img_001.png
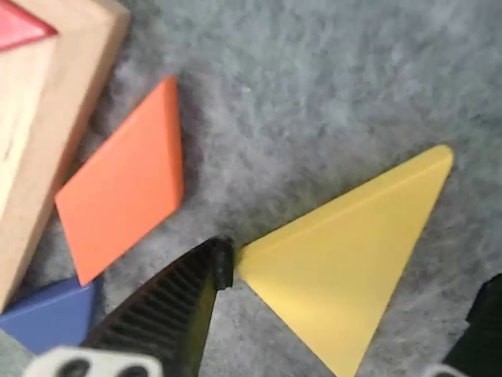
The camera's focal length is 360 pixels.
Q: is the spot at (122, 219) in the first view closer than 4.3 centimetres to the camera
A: no
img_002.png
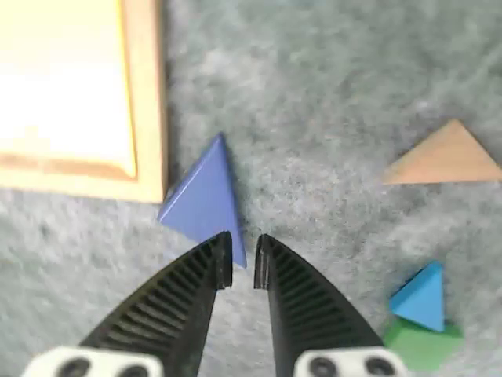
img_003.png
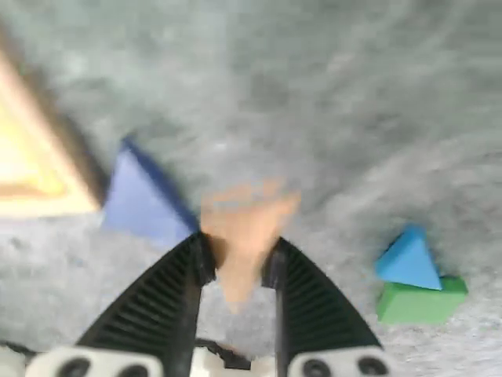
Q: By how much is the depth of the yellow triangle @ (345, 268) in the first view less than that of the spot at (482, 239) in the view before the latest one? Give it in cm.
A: 5.5 centimetres
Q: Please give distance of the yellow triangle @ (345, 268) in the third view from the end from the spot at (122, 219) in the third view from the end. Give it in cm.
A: about 6.7 centimetres
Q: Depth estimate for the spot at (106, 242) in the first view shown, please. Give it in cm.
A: about 10.6 centimetres
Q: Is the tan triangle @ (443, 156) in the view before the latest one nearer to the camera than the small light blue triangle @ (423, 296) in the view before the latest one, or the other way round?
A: the tan triangle
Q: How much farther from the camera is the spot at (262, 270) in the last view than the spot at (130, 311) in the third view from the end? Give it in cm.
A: 3.5 centimetres
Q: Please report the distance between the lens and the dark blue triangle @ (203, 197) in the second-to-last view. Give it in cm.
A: about 14.8 centimetres
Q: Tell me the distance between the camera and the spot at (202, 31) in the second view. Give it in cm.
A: about 12.1 centimetres
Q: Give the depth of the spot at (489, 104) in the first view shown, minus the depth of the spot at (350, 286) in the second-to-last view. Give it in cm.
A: -10.1 centimetres
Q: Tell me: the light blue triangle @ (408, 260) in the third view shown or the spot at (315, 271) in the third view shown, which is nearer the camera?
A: the spot at (315, 271) in the third view shown
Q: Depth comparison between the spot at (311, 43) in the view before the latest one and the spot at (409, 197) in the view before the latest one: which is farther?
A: the spot at (409, 197) in the view before the latest one
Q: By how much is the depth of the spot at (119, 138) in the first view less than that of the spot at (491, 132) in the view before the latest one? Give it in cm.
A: 4.7 centimetres
